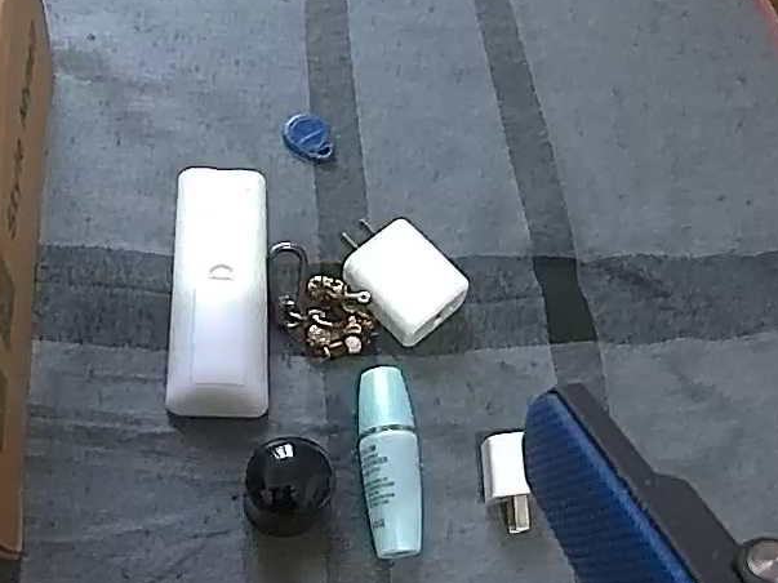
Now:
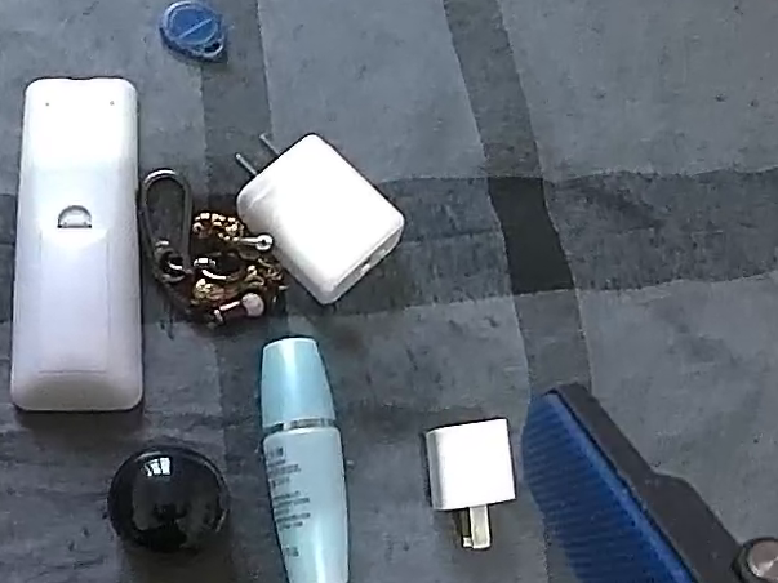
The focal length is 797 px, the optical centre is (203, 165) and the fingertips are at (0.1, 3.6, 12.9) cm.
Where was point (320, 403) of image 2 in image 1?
[404, 414]
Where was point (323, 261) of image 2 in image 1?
[407, 312]
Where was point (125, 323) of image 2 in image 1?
[258, 352]
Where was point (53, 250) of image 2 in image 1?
[204, 296]
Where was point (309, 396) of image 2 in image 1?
[395, 409]
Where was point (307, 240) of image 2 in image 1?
[395, 296]
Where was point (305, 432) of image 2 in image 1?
[392, 434]
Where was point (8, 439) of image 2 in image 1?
[160, 437]
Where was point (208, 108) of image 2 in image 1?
[319, 198]
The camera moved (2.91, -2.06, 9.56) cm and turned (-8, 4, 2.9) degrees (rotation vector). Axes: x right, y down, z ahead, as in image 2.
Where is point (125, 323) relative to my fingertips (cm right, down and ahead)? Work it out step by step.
In image 1: (258, 352)
Lens distortion: small
Corrected for the turn = (258, 352) rotated by (8, -4, -2.9) degrees = (208, 236)
Disparity in y = 236 - 323 = -87 px
Pixels from centre = 236 - 165 = 71 px
Depth = (focal length * move down - pixels from centre * move ahead) / disparity = (797 * (-2.06) - 71 * 9.56) / (-87) = (-1641.82 - 678.76) / (-87) = -2320.58 / (-87) = 26.7 cm
Right of the camera = (x - centre x) * depth / focal length = (125 - 203) * 26.7 / 797 = -2.6 cm
Down from the camera = (y - centre y) * depth / focal length = (323 - 165) * 26.7 / 797 = 5.3 cm
Offset = (right, down, depth) - fingertips = (-2.6, 5.3, 26.7) - (0.1, 3.6, 12.9) = (-2.7, 1.7, 13.8) cm
Would closing now pinch that exact spot? no
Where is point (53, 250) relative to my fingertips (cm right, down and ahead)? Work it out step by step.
In image 1: (204, 296)
Lens distortion: small
Corrected for the turn = (204, 296) rotated by (8, -4, -2.9) degrees = (152, 185)
Disparity in x = 152 - 53 = 99 px
Pixels from centre = 152 - 203 = -51 px
Depth = (focal length * move right - pixels from centre * move ahead) / disparity = (797 * 2.91 - (-51) * 9.56) / 99 = (2319.27 - (-487.56)) / 99 = 2806.83 / 99 = 28.4 cm
Right of the camera = (x - centre x) * depth / focal length = (53 - 203) * 28.4 / 797 = -5.3 cm
Down from the camera = (y - centre y) * depth / focal length = (250 - 165) * 28.4 / 797 = 3.0 cm
Offset = (right, down, depth) - fingertips = (-5.3, 3.0, 28.4) - (0.1, 3.6, 12.9) = (-5.4, -0.6, 15.5) cm
Would closing now pinch that exact spot? no
